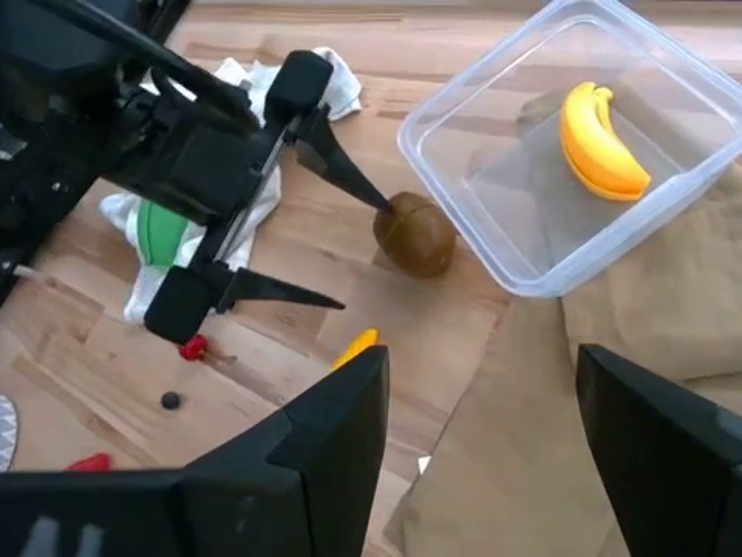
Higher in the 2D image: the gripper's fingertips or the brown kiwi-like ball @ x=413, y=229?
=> The brown kiwi-like ball @ x=413, y=229.
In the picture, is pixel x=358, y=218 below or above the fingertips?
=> Above.
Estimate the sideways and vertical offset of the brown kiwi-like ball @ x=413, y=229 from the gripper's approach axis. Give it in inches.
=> left: 1.2; down: 1.4
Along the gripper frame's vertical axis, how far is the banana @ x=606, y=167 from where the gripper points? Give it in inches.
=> up: 0.4
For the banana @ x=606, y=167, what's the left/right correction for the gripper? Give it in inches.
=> right: 3.8
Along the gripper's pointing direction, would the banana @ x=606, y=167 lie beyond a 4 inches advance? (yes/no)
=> Yes.
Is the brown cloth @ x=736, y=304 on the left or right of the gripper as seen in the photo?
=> right
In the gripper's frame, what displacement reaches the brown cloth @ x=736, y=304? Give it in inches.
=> right: 6.6; down: 2.5; forward: 7.1
